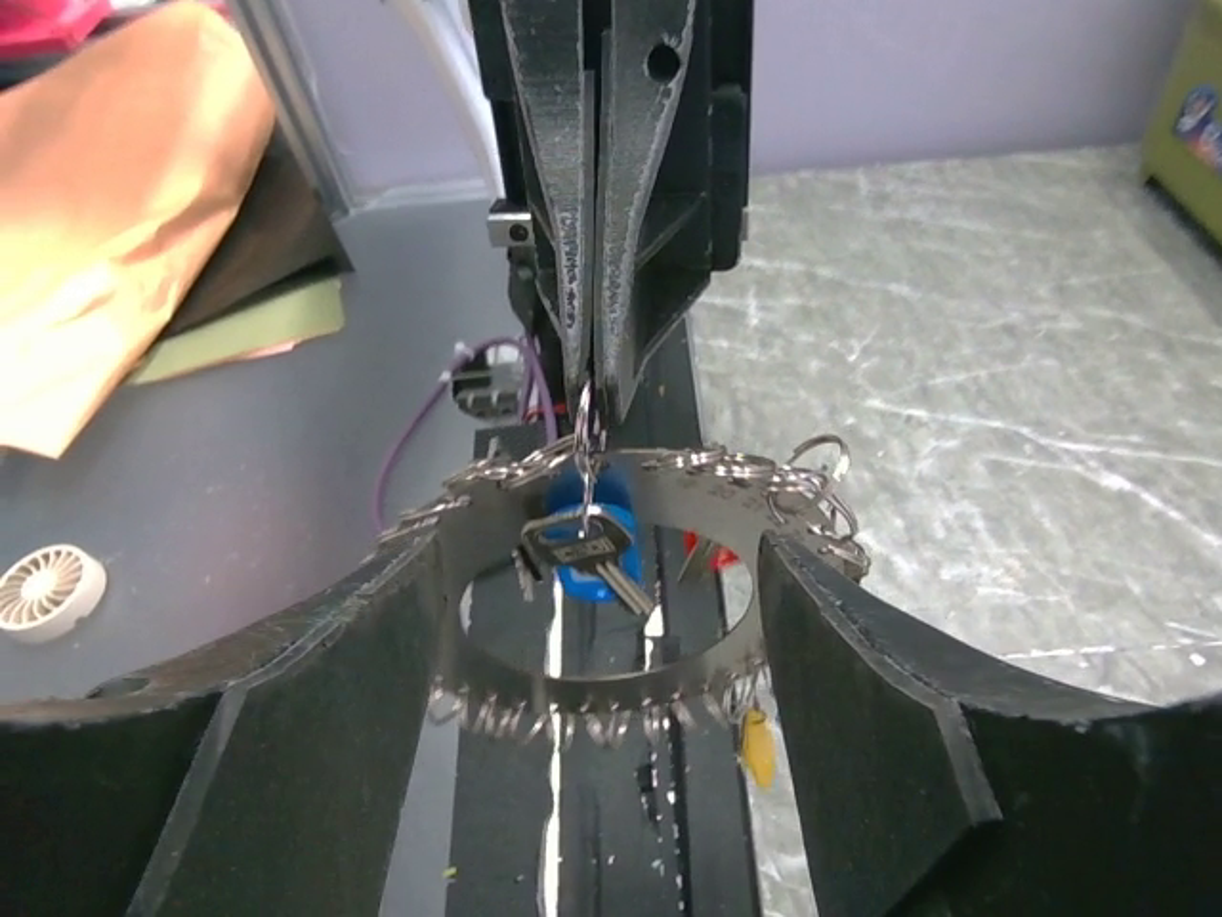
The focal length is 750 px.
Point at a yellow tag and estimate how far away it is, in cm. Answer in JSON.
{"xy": [757, 753], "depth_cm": 39.9}
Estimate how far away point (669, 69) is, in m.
0.170
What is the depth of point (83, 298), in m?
0.609
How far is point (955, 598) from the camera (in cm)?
44.5
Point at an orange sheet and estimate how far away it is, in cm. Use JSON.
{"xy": [134, 144], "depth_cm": 70.6}
